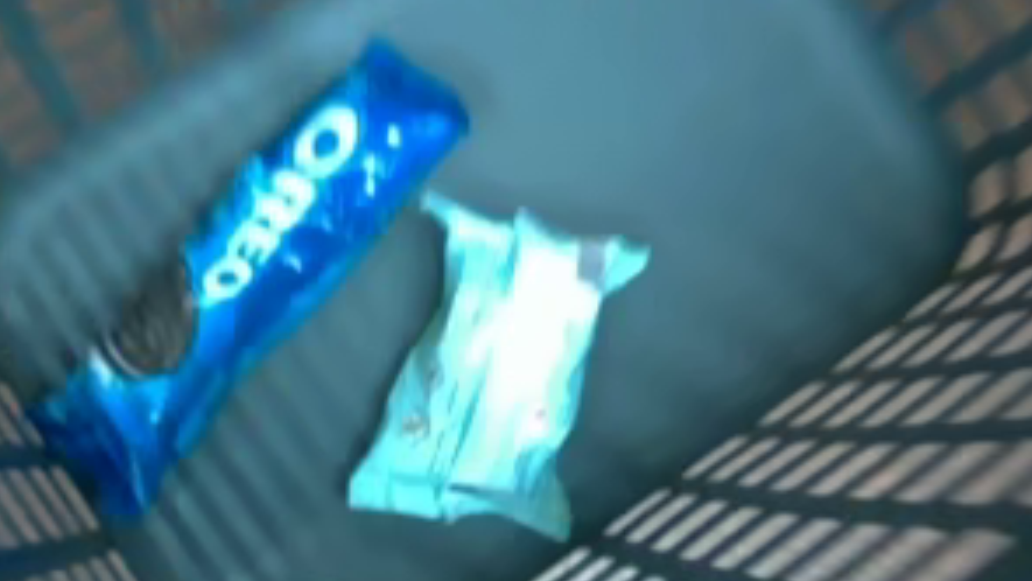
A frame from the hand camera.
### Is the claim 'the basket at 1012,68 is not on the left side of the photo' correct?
yes

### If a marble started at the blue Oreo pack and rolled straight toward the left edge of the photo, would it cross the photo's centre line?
no

